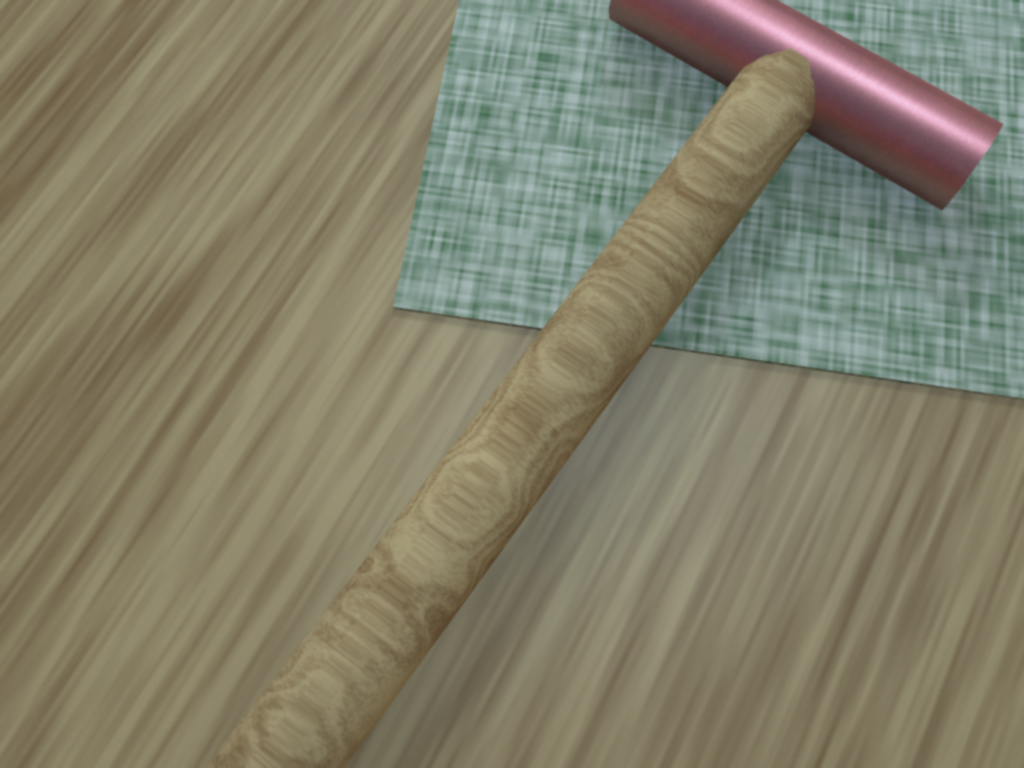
Operator: Between the point at (922, 52) and the point at (420, 444), which is at greater depth?
Robot: The point at (922, 52).
Operator: Along the viewing direction, how far away is the point at (696, 362)?
Robot: 270 mm.
Operator: For this photo, is the point at (550, 394) or the point at (26, 81) closer to the camera?
Robot: The point at (550, 394).
Operator: Estimate depth: the point at (84, 78).
Robot: 301 mm.
Operator: How far is it from the point at (1017, 262) over to the point at (922, 52)?
Robot: 72 mm.
Operator: Estimate the true distance between the point at (26, 81) and the point at (84, 78).
Robot: 17 mm.
Operator: Less than 100 mm from the camera: is that where the point at (1017, 262) is?
Robot: No.
